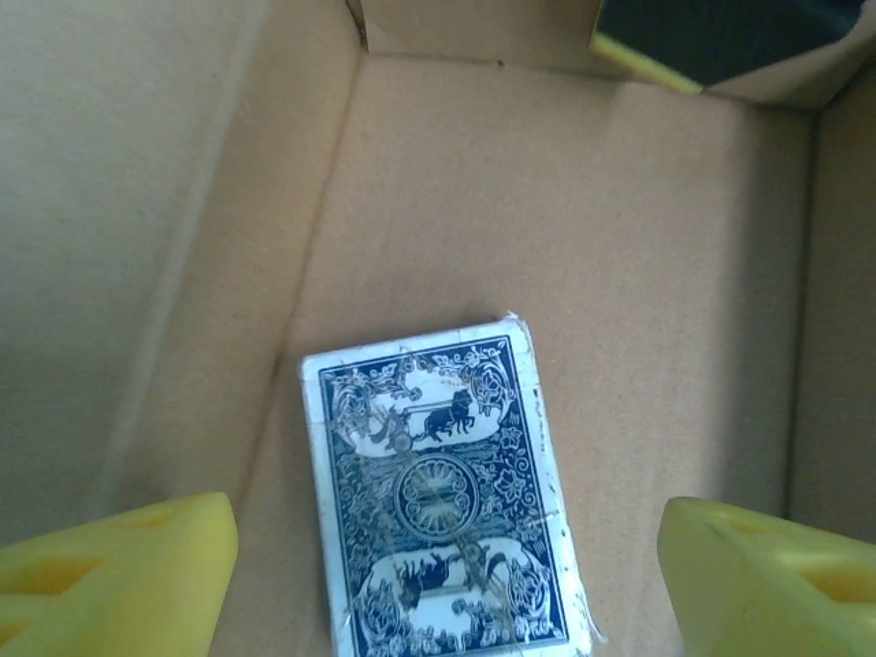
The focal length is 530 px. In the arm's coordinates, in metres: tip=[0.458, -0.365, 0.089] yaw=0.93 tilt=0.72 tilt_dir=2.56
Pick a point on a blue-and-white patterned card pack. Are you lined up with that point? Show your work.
Blue-and-white patterned card pack: at (448, 548)
Where the gripper would land if lowered straight down: (456, 502)
Gap right in the picture ≈ -0.002 m
Gap up in the picture ≈ -0.010 m
Picture right, in the arm's axes = (cos(yaw), sin(yaw)) = (cos(0.93), sin(0.93)) = (0.598, 0.802)
Picture up, in the arm's axes = (-sin(yaw), cos(yaw)) = (-0.802, 0.598)
Move = gap right · picture right + gap up · picture up = -0.002 · (0.598, 0.802) + (-0.010) · (-0.802, 0.598) = (0.007, -0.008) m
Target = tip + move = (0.458, -0.365) + (0.007, -0.008) = (0.465, -0.373) m
Length of the move = √(0.007² + (-0.008)²) = 0.011 m
Lined up (within 0.02 m)? 0.011 < 0.02, so yes
